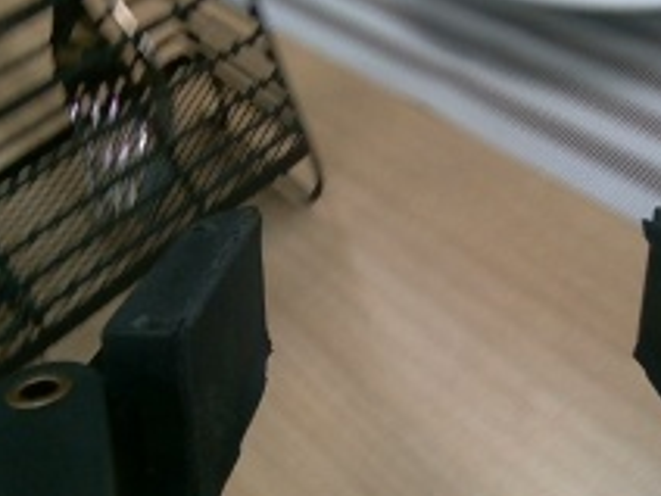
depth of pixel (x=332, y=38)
31.0 centimeters.
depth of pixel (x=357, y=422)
19.6 centimeters.
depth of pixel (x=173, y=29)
33.9 centimeters.
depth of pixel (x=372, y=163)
25.6 centimeters.
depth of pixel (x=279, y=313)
22.4 centimeters.
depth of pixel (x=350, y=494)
18.5 centimeters.
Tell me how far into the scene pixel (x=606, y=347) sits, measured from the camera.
19.1 centimeters.
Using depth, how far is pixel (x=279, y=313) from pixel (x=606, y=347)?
10.2 centimeters.
